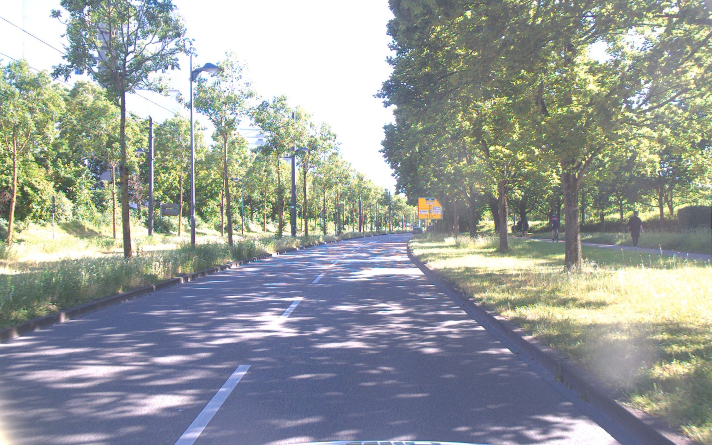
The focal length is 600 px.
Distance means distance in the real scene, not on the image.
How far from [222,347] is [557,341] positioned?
13.2 ft

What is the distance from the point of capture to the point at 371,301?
38.4ft

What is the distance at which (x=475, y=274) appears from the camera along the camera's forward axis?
49.6 ft

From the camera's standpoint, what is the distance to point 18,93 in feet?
78.9

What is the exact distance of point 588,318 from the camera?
8410 mm

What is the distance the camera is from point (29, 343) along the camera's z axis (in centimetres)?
755

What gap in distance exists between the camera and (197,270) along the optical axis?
16.8 m

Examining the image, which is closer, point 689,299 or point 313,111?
point 689,299

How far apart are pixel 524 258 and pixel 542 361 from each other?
1649 centimetres

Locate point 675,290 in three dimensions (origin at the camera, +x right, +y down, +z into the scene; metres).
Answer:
(6.01, 1.31, 11.46)

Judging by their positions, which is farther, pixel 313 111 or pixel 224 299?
pixel 313 111

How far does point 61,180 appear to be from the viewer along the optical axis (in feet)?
178

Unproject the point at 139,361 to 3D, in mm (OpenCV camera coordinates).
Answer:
(-2470, 1507, 6666)

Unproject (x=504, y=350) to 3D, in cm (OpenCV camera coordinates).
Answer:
(172, 152, 723)

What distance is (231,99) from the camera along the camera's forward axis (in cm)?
2421

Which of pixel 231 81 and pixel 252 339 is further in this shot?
pixel 231 81

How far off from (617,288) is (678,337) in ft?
16.1

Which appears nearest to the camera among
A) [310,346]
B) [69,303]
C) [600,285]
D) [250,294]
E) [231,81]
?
[310,346]

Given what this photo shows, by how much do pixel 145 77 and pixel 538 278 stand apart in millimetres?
10630

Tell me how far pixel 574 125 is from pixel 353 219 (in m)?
64.5

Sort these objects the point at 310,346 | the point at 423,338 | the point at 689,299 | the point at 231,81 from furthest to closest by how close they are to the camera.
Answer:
the point at 231,81
the point at 689,299
the point at 423,338
the point at 310,346

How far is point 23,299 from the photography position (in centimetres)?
895

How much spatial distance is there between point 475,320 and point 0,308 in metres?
6.79
